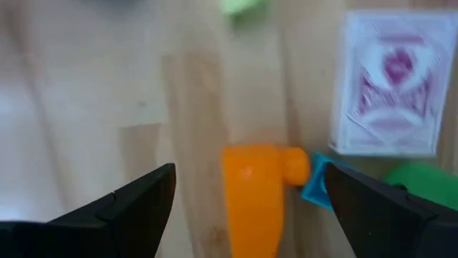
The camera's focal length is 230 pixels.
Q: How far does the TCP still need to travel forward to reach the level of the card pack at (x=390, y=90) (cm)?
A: 5.3
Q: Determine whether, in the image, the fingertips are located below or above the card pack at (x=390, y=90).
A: below
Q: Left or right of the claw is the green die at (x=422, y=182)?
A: right
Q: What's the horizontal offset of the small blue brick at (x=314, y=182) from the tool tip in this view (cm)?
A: 4.7 to the right
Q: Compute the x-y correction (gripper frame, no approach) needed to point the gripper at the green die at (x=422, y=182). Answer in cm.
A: 10.9 to the right; 2.3 down
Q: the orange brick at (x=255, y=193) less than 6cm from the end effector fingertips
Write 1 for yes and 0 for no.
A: 1
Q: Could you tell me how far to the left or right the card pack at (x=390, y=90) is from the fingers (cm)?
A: 9.3 to the right
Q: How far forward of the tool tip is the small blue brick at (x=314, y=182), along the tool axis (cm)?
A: 4.0
